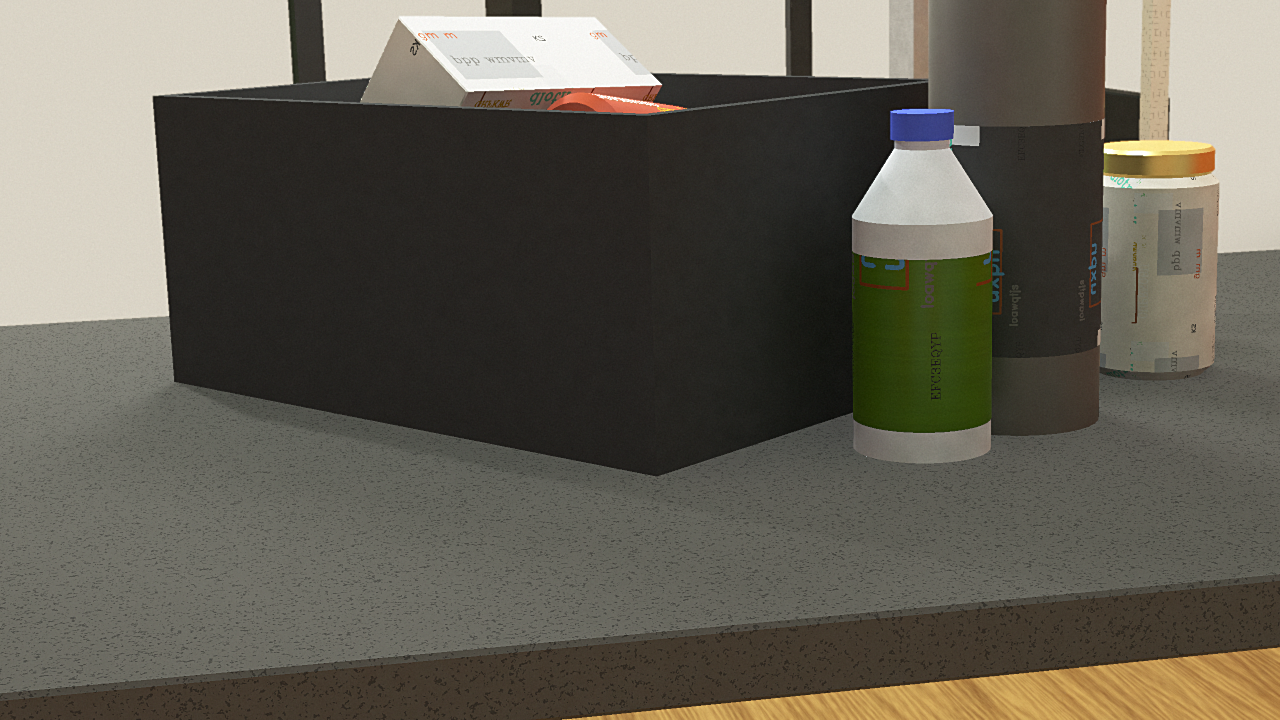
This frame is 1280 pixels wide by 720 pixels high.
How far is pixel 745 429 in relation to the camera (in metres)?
0.98

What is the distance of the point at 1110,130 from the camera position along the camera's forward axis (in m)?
3.92

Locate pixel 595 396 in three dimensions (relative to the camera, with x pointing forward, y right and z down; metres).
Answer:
(0.949, -0.021, 0.018)

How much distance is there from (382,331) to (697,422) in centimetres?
19.5

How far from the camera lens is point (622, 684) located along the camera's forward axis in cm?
71.5

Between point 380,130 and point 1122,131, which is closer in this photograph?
point 380,130

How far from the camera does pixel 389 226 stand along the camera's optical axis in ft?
3.37

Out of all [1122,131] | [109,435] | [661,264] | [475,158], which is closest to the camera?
[661,264]

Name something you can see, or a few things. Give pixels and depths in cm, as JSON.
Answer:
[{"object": "bottle", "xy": [922, 302], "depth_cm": 92.5}]

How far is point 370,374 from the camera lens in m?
1.06

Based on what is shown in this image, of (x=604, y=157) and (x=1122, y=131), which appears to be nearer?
(x=604, y=157)

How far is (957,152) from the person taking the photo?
3.202 ft

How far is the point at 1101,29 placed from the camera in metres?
0.97

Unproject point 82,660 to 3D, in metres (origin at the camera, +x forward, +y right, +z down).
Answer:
(0.704, -0.199, 0.107)

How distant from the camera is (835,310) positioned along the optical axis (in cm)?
102.7

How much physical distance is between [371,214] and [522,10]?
3.02m

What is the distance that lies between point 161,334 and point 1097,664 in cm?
77.6

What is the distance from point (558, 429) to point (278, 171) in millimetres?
236
